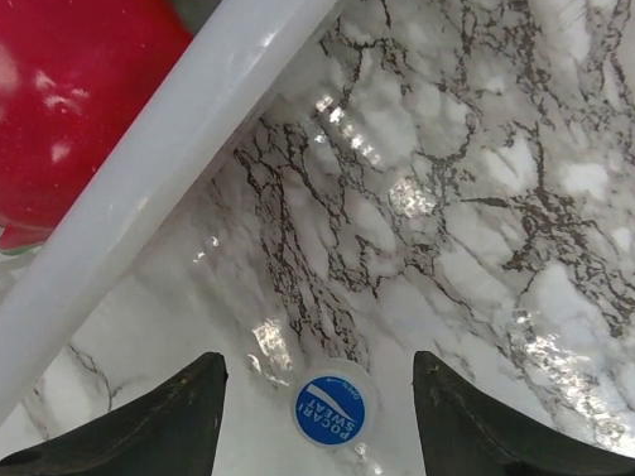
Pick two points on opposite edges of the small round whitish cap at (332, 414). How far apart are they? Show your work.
Actual span ≈ 3.1 cm
Edges: (327, 445), (342, 360)
Span in pixels = √((342 − 327)² + (445 − 360)²) = 86 px
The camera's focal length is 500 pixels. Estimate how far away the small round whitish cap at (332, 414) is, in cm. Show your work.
Depth = focal length × actual span ÷ span in pixels = 500 × 3.1 ÷ 86 = 18.0 cm
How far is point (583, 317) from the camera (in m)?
0.168
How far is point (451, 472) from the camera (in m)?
0.097
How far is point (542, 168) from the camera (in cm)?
16.6
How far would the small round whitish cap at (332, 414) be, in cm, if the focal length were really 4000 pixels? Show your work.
Depth = focal length × actual span ÷ span in pixels = 4000 × 3.1 ÷ 86 = 144.2 cm
